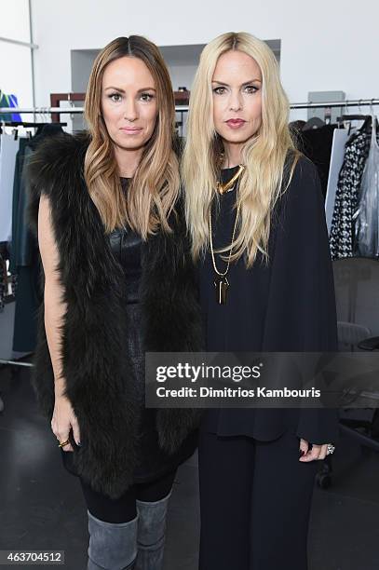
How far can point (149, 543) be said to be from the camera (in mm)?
1670

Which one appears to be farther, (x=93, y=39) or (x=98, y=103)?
(x=93, y=39)

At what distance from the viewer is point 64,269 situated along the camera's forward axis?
1420 mm

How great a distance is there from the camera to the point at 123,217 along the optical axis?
1.46m

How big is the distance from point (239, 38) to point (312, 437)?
37.1 inches

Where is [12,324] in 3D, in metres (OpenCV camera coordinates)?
(-1.26, 0.28, 4.42)

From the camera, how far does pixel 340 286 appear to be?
2857mm

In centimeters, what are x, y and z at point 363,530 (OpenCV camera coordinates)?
(70, 98, 249)

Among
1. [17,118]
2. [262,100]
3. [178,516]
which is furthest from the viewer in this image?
[17,118]

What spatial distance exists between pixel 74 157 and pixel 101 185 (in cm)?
10

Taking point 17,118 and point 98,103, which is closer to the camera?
point 98,103

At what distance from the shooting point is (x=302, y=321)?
146 cm

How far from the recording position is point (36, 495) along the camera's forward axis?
8.94ft

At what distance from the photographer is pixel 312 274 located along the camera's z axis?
1.42m

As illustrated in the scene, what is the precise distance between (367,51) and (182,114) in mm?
2205

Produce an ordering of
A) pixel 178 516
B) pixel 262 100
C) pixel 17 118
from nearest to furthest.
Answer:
pixel 262 100, pixel 178 516, pixel 17 118

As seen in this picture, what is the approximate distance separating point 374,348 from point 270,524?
1274mm

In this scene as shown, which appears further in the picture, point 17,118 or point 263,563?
point 17,118

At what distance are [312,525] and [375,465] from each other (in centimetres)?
69

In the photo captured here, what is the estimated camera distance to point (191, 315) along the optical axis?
149 cm

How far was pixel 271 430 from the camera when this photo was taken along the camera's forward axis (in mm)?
1483

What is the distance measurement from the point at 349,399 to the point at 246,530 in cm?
118

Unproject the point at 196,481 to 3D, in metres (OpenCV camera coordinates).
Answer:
(0.03, 0.91, 2.88)
